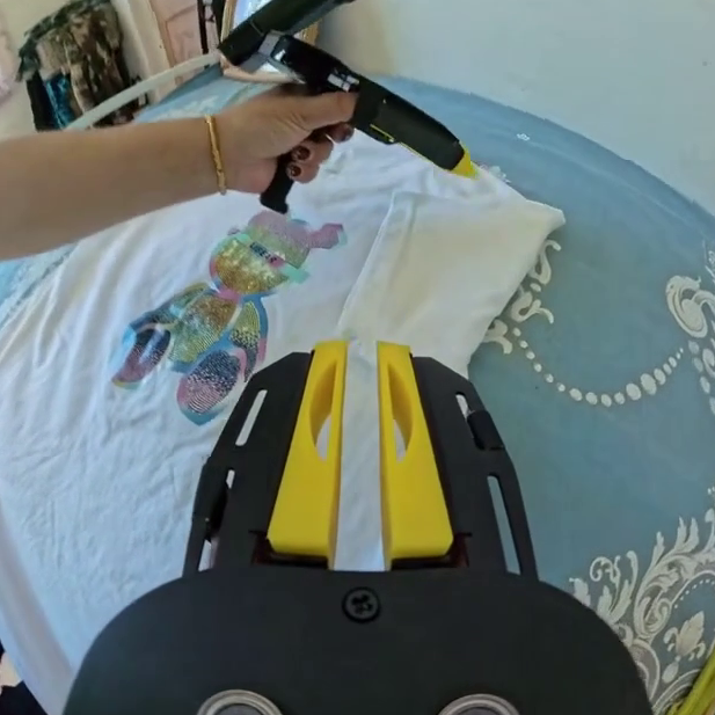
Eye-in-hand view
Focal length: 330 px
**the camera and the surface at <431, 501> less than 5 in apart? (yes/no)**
Yes

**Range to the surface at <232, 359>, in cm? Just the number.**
26.6

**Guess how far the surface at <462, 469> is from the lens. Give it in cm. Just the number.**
7.4

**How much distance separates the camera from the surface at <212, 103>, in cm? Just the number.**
63.5

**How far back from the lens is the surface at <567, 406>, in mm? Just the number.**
228

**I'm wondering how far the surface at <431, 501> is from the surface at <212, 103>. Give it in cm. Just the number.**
96.4

